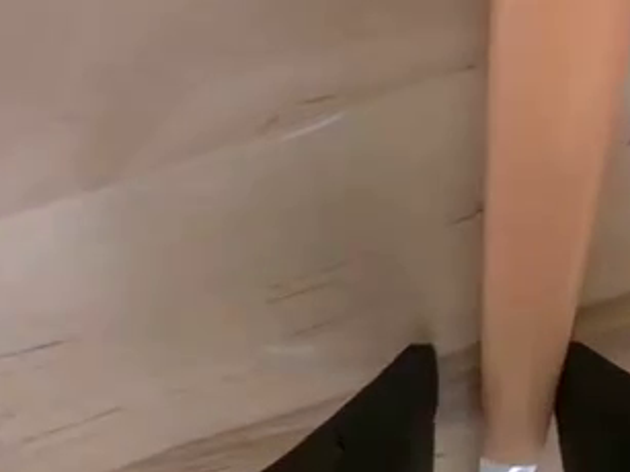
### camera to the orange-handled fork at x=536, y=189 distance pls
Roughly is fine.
~8 cm

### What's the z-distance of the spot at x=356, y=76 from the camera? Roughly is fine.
~9 cm

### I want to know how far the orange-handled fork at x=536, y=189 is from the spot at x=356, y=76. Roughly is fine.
~3 cm

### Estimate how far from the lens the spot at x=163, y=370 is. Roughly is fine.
~11 cm

